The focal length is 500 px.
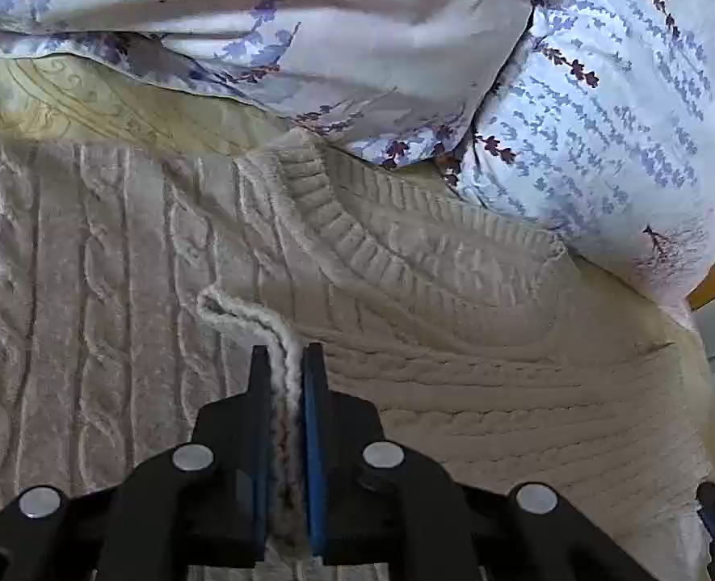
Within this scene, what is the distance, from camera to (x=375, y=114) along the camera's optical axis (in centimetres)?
20.9

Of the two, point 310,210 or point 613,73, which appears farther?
point 613,73

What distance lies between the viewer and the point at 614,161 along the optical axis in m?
0.271

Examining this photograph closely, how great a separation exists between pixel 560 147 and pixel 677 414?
1.012 feet

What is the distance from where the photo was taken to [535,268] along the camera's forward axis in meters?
0.286

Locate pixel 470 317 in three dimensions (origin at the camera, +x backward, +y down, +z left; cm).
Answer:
(-23.1, 1.3, -5.4)

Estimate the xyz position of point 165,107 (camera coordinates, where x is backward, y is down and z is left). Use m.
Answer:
(-0.172, -0.071, 0.074)

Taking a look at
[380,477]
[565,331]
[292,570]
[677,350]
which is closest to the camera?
[380,477]

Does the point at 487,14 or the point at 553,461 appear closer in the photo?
the point at 487,14

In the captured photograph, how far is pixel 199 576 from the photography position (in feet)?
0.350

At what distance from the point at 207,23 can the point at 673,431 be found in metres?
0.460

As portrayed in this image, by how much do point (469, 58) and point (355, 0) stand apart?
0.071 m

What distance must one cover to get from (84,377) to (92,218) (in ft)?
0.159

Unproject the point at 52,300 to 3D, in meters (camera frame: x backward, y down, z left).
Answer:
(-0.112, 0.004, 0.078)

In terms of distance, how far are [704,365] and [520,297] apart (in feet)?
1.578

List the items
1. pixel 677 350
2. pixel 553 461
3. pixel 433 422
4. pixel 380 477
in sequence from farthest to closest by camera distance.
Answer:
pixel 677 350
pixel 553 461
pixel 433 422
pixel 380 477

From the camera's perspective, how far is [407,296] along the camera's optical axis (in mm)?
208

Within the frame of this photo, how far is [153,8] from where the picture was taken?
139 mm

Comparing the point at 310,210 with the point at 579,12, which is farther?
the point at 579,12

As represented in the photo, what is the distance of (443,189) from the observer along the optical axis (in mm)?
276

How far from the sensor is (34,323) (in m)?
0.106

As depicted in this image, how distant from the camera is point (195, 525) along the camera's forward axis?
64mm

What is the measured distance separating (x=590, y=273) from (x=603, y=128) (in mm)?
145
